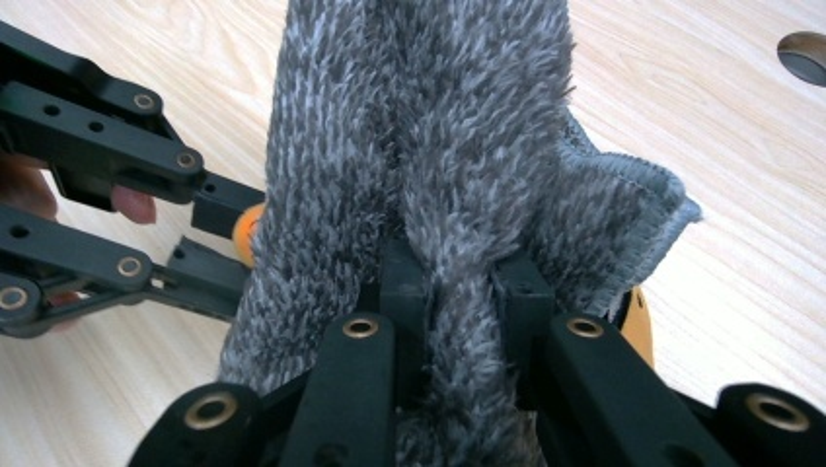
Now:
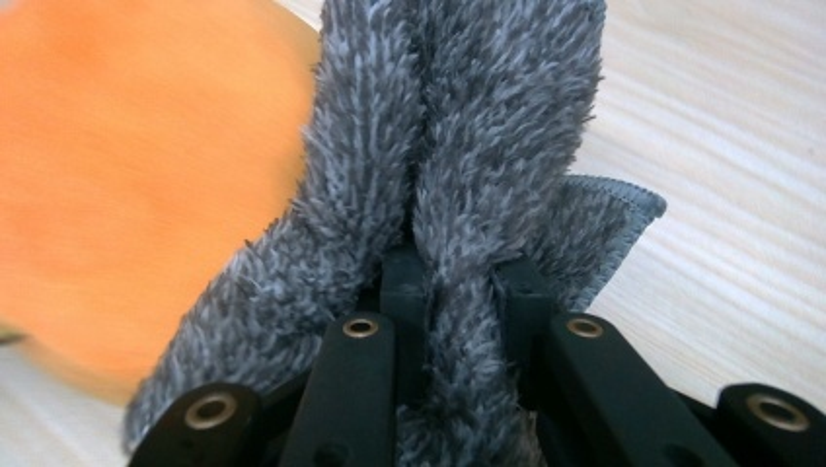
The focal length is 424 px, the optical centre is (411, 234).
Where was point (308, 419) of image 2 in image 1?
on the gripper
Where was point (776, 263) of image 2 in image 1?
out of view
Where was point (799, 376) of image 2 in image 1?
out of view
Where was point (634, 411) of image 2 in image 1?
on the gripper
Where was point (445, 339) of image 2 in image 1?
moved
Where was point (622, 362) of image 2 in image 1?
on the gripper
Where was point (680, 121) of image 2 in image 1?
[799, 262]
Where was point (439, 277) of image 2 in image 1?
moved
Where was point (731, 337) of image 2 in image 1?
out of view
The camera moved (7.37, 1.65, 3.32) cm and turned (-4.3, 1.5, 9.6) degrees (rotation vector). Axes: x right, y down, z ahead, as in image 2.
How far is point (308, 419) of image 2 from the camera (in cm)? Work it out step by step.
Match in image 1: it moves with the camera, so can't triangulate
Depth ≈ 5.2 cm
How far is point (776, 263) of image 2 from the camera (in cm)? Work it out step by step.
Match in image 1: out of view, so can't triangulate
Depth ≈ 17.3 cm
